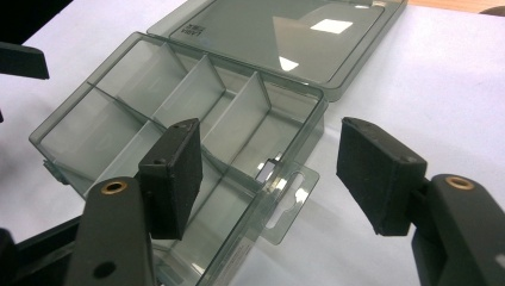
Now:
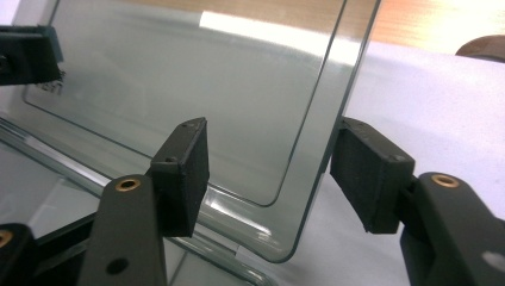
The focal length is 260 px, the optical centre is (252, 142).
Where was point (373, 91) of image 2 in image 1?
[402, 34]
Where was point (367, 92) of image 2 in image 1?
[397, 35]
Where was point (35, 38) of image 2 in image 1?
moved
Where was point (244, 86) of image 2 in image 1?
[310, 31]
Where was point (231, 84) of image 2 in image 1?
[300, 29]
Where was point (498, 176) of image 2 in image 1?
[482, 81]
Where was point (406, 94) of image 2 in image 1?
[426, 36]
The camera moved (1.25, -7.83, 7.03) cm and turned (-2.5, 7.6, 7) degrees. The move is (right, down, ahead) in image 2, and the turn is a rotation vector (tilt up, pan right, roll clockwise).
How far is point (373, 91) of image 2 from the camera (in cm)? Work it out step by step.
In image 1: (402, 34)
Lens distortion: small
Corrected for the turn = (402, 34) rotated by (2.5, -7.6, -7) degrees = (348, 13)
Shift in y = 13 − 91 = -78 px
Pixels from centre = 13 − 142 = -129 px
Depth = (focal length × move down − pixels from centre × move ahead) ÷ shift = (260 × (-7.83) − (-129) × 7.03) ÷ (-78) = (-2035.8 − (-906.87)) ÷ (-78) = -1128.93 ÷ (-78) = 14.5 cm
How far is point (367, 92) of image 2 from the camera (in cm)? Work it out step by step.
In image 1: (397, 35)
Lens distortion: small
Corrected for the turn = (397, 35) rotated by (2.5, -7.6, -7) degrees = (343, 14)
Shift in y = 14 − 92 = -78 px
Pixels from centre = 14 − 142 = -128 px
Depth = (focal length × move down − pixels from centre × move ahead) ÷ shift = (260 × (-7.83) − (-128) × 7.03) ÷ (-78) = (-2035.8 − (-899.84)) ÷ (-78) = -1135.96 ÷ (-78) = 14.6 cm
